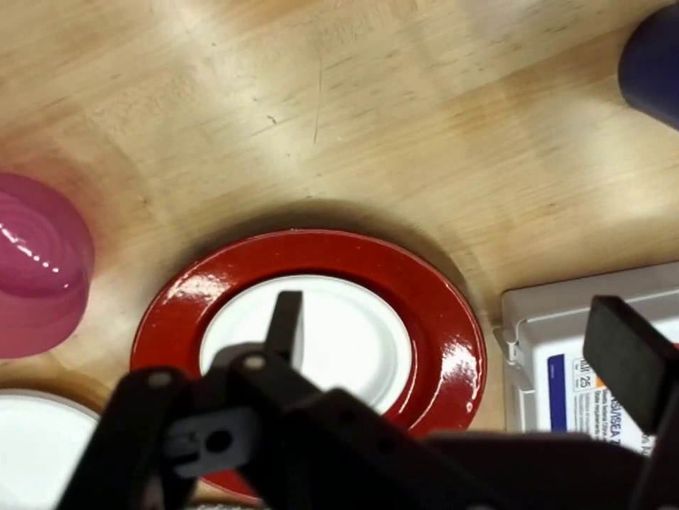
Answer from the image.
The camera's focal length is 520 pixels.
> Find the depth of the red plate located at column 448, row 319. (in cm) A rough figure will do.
36 cm, roughly.
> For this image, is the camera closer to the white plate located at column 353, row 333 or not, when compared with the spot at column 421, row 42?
no
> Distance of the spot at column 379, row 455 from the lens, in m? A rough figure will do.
The depth is 0.08 m.
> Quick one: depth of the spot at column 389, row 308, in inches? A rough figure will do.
About 14 in from the camera.
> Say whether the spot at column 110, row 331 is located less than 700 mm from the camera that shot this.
yes
